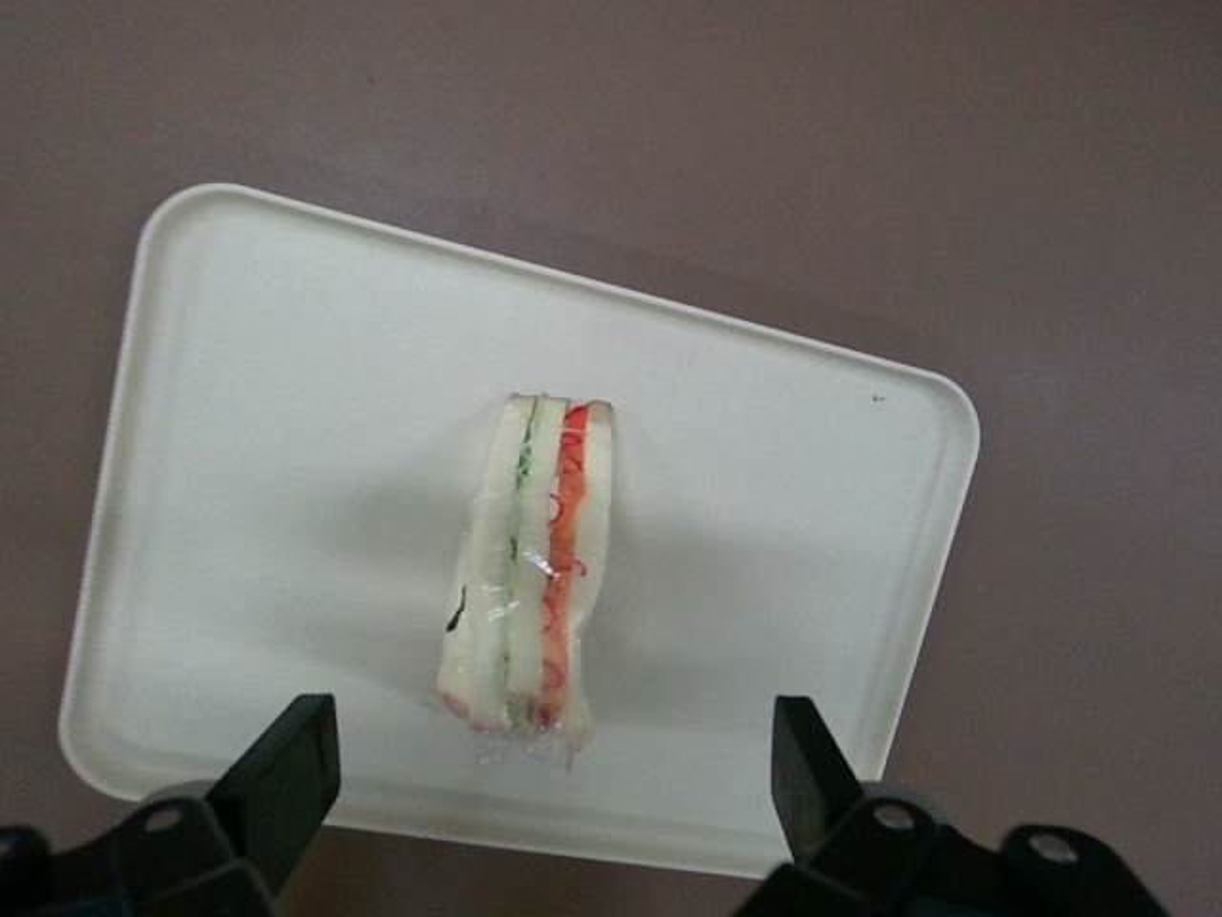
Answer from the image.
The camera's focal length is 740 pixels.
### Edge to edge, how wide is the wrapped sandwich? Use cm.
5.4 centimeters

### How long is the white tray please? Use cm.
38.1 centimeters

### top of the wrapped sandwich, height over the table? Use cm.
10.4 centimeters

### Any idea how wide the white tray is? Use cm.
26.8 centimeters

